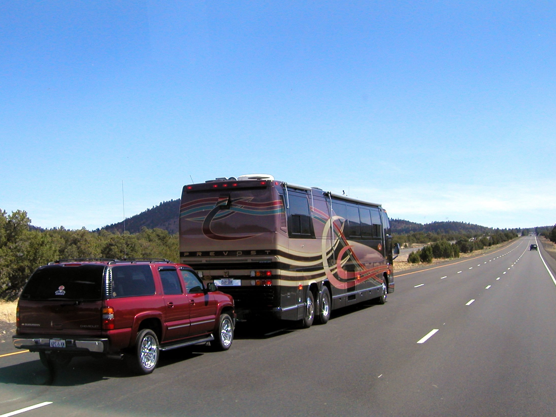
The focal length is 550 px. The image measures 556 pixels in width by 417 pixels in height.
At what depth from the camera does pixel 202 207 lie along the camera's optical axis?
14412 mm

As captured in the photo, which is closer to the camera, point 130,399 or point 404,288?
point 130,399

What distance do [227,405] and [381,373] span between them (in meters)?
3.17

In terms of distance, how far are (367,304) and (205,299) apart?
1253 cm

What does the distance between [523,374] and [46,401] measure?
24.6 ft

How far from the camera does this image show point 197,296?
1080cm

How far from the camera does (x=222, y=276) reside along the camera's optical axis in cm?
1400

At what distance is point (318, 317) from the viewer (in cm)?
1598

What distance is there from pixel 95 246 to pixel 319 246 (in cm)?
4072

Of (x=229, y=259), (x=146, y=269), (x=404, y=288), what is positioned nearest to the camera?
(x=146, y=269)

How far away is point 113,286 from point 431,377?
537cm

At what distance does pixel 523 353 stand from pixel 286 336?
540 cm

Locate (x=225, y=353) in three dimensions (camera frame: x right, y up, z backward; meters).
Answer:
(-1.08, -2.98, -11.33)

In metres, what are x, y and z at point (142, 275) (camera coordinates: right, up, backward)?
(-2.34, -1.15, -9.54)

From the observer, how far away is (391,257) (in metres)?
25.1

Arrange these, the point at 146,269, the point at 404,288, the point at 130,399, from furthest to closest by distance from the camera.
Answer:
1. the point at 404,288
2. the point at 146,269
3. the point at 130,399

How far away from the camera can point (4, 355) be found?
1113cm

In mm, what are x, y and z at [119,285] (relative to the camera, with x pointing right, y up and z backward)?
(-2569, -1250, -8915)

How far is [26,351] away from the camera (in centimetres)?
1154

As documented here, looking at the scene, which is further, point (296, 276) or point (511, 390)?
point (296, 276)

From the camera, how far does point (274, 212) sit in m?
13.7

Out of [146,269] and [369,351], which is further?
[369,351]

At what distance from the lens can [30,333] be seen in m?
8.87
